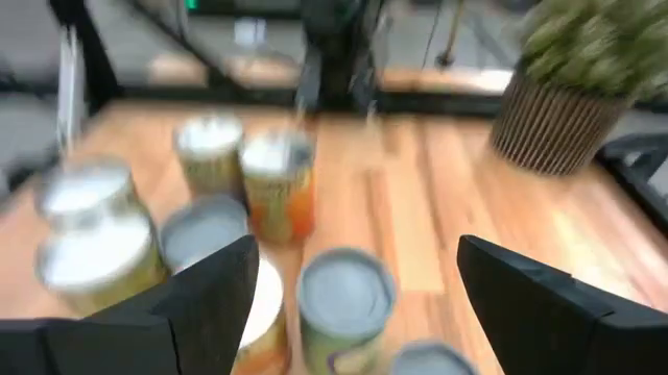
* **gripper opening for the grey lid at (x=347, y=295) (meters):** 0.065
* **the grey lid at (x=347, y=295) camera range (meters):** 0.221
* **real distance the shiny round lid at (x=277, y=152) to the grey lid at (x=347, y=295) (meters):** 0.140
